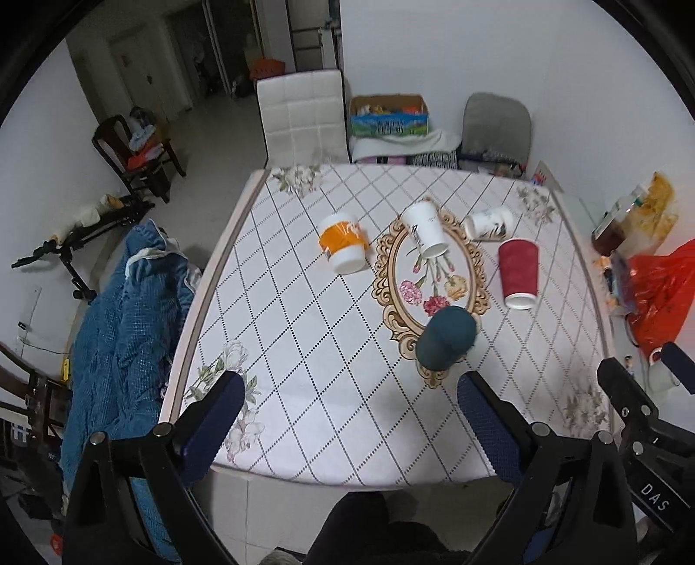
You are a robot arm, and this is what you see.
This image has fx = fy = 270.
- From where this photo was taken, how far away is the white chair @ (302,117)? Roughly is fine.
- Around 106cm.
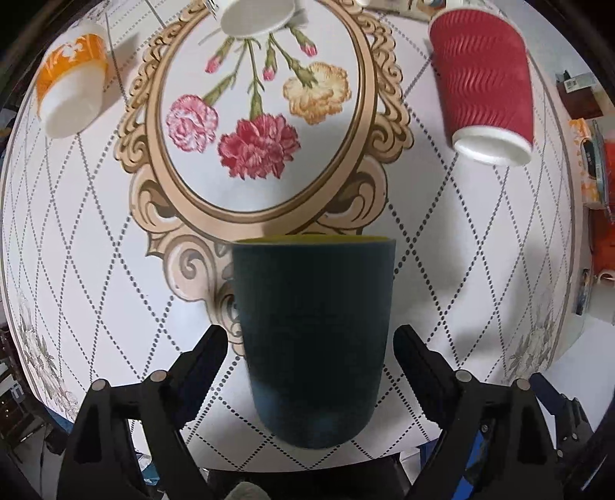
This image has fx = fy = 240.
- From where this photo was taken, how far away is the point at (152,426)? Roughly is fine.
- Around 4cm.
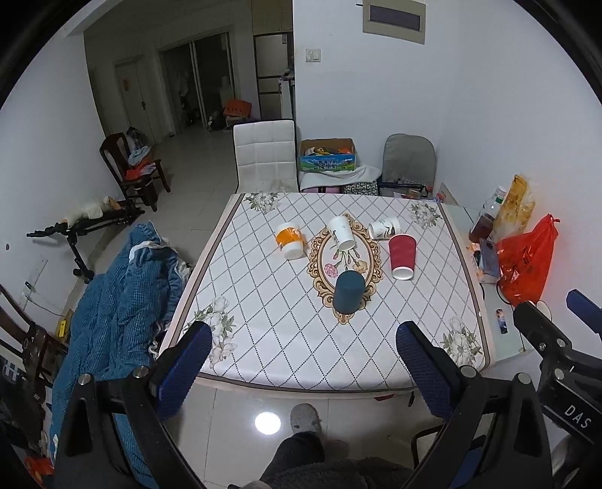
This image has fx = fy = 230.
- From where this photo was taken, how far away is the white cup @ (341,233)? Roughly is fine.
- Around 68cm.
